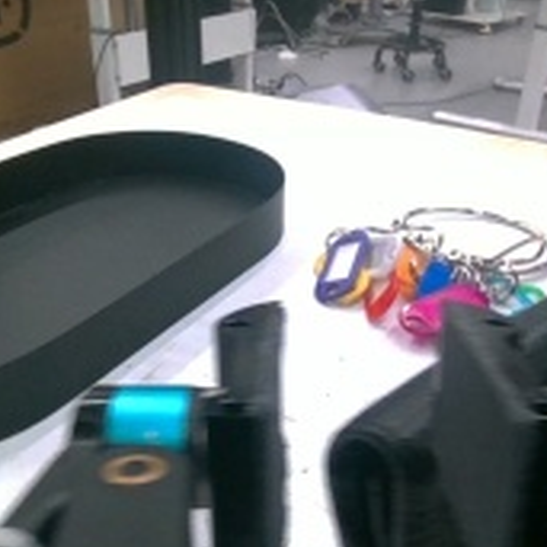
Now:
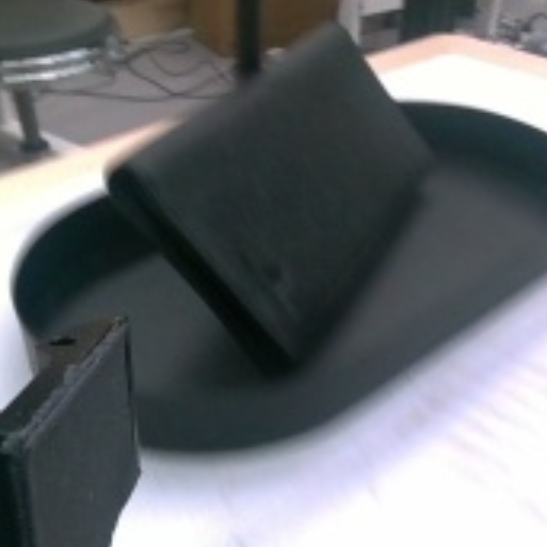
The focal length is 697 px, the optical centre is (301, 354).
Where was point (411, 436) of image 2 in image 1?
hidden
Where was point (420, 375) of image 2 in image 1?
[138, 359]
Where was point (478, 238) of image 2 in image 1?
[195, 241]
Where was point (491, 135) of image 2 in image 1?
[199, 154]
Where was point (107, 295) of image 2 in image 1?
out of view
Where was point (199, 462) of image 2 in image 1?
out of view
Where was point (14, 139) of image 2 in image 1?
out of view
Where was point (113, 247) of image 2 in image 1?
out of view
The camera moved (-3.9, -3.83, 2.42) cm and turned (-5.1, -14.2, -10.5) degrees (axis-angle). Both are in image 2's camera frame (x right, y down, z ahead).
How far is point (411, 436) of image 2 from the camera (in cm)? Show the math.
In image 1: hidden, so can't triangulate
Estimated depth ≈ 24.7 cm
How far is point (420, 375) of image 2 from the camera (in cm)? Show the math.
In image 1: (138, 359)
Lens distortion: small
Without the rotation = (138, 359) rotated by (5.1, 14.2, 10.5) degrees = (320, 284)
Shift in x = 320 - 420 = -100 px
Pixels from centre = 320 - 301 = 19 px
Depth = (focal length × move right - pixels from centre × move ahead) / shift = (697 × (-3.9) - 19 × 2.42) / (-100) = (-2718.3 - 45.98) / (-100) = -2764.28 / (-100) = 27.6 cm
